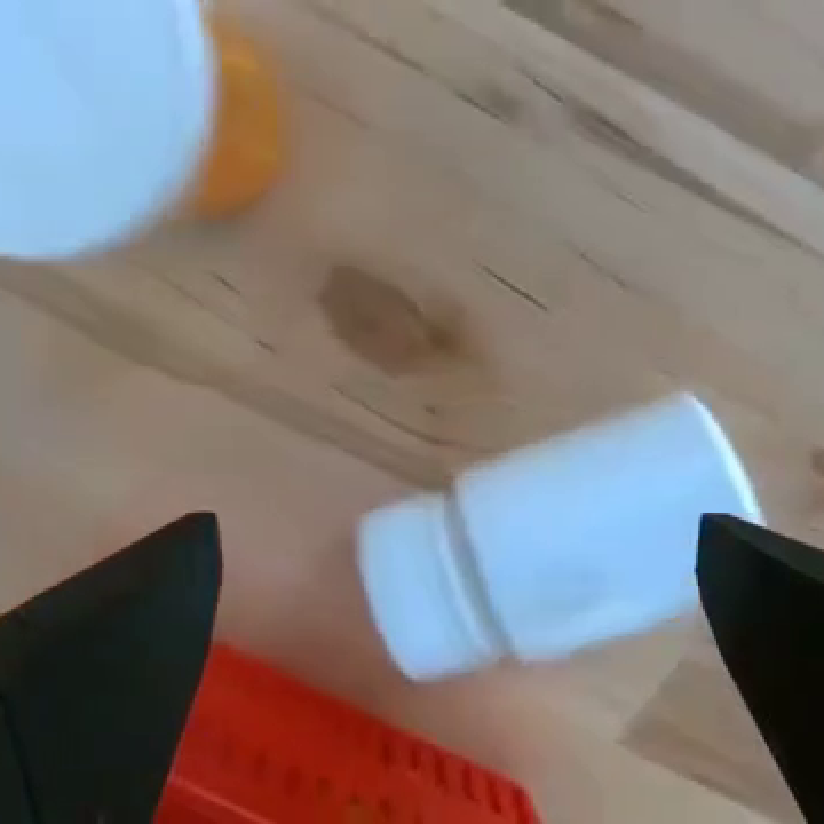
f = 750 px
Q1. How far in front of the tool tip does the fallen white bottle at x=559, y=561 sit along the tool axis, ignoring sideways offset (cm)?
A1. 2.0cm

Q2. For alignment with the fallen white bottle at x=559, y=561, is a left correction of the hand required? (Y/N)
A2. N

